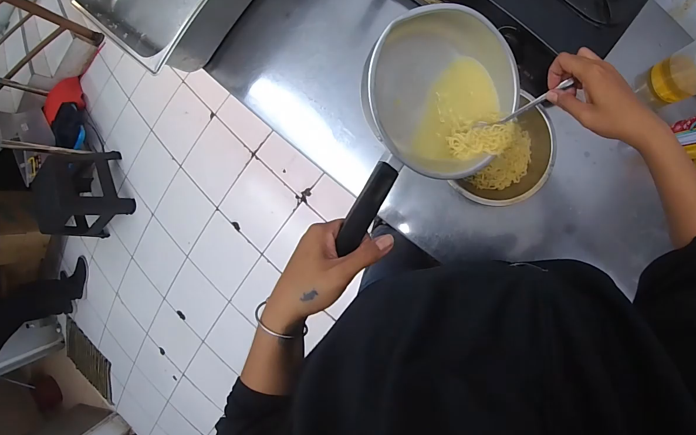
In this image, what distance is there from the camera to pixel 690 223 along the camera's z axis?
0.23 meters

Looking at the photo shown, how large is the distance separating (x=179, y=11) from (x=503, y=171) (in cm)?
77.1

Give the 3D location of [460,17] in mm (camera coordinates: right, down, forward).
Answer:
(129, -248, 380)

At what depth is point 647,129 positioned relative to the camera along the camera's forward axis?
0.25 meters

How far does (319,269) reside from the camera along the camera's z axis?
0.32 m

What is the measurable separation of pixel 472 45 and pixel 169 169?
1666 millimetres

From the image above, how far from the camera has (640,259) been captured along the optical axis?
48.0 centimetres

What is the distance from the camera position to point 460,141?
40.7 centimetres

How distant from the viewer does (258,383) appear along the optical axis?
342 millimetres

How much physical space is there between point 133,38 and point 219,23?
309 mm

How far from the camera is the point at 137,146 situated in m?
1.73

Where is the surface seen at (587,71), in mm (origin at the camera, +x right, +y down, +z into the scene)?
(234, -149, 282)

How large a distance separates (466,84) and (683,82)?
433 mm

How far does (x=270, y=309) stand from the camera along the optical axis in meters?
0.33

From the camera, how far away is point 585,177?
49.6 centimetres

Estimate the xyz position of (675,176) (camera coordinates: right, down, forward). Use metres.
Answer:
(0.311, -0.037, 0.238)

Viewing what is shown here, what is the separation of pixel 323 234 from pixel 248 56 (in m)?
0.46
